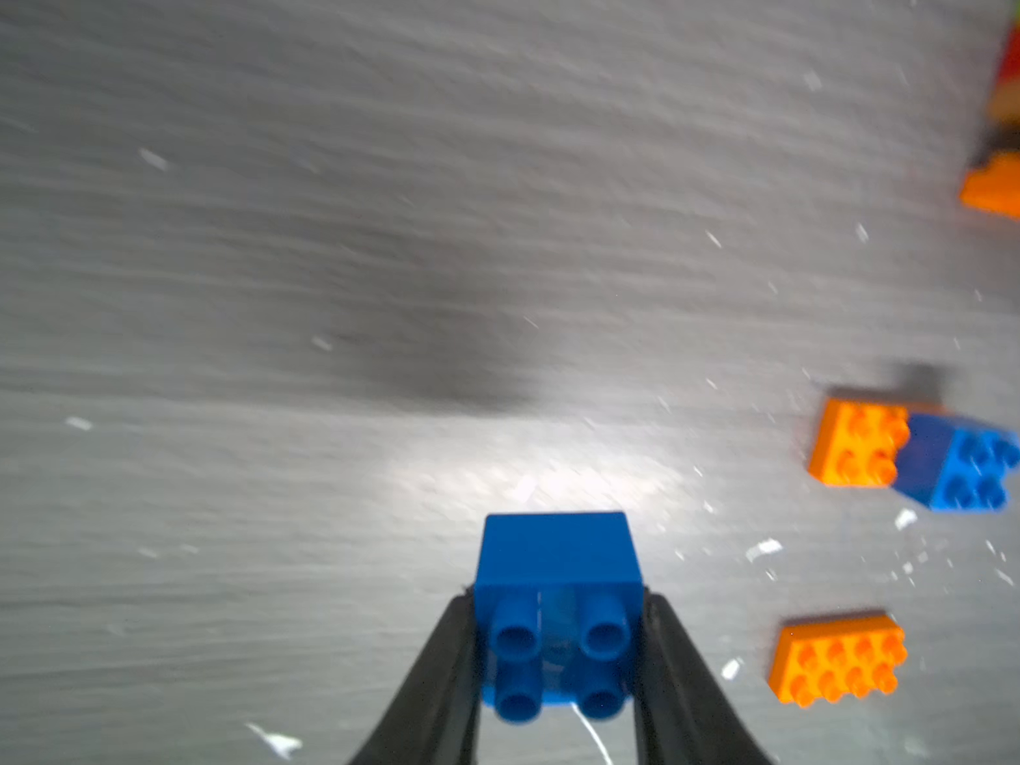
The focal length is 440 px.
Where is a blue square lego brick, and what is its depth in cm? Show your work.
Location: (558, 587)
Opposite edges: (476, 620), (641, 615)
Size in pixels = √((641 - 476)² + (620 - 615)²) = 165 px
True size ≈ 2.9 cm
Depth = focal length · true size / size in pixels = 440 · 2.9 / 165 = 7.7 cm
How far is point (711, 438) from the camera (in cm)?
17.0
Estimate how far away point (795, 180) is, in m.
0.152
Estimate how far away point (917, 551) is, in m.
0.211
